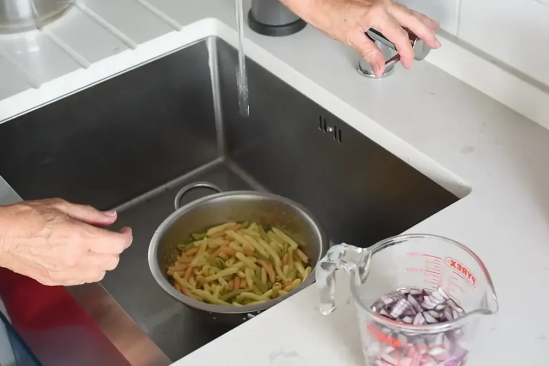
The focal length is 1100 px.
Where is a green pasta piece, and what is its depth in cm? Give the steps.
Position in the image: (208, 297)
Opposite edges: (191, 289), (229, 305)
Apparent span = √((229 − 191)² + (305 − 289)²) = 41 px
True span ≈ 5.2 cm
Distance from the camera = focal length × true span / apparent span = 1100 × 5.2 / 41 = 139.5 cm
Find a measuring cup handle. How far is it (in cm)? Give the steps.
Position in the image: (335, 264)
Opposite edges: (320, 311), (356, 246)
Apparent span = √((356 − 320)² + (311 − 246)²) = 74 px
True span ≈ 7.2 cm
Distance from the camera = focal length × true span / apparent span = 1100 × 7.2 / 74 = 107.0 cm
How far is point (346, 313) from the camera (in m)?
1.123
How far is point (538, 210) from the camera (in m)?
1.204
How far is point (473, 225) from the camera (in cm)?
119.0
